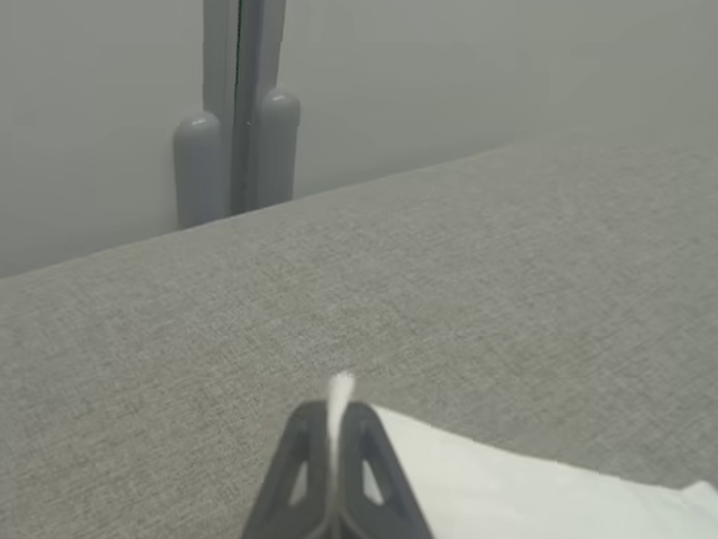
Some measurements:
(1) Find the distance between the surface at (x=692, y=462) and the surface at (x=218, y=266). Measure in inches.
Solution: About 6.4 inches
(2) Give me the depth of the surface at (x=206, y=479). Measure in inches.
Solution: About 6.4 inches
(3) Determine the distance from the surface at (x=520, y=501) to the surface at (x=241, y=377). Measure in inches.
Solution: About 3.3 inches
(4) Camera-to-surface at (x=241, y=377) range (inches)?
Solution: About 7.4 inches
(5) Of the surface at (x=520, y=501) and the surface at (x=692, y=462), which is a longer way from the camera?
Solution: The surface at (x=692, y=462)
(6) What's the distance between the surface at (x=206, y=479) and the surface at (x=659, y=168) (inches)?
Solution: About 10.8 inches
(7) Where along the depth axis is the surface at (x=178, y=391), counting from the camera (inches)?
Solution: About 7.1 inches
